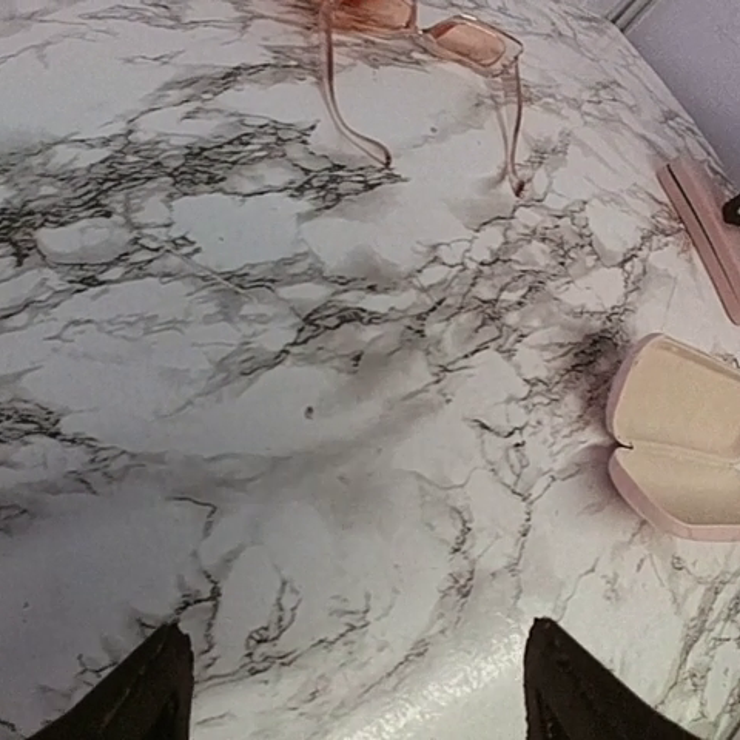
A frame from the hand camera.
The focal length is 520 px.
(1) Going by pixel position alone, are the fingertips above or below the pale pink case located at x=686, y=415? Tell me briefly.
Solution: The fingertips appear below the pale pink case located at x=686, y=415 in the photo.
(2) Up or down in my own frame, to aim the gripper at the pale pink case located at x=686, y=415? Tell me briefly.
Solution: The gripper should go down.
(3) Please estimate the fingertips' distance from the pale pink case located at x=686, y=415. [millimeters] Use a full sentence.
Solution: The gap from the gripper tips to the pale pink case located at x=686, y=415 is around 264mm.
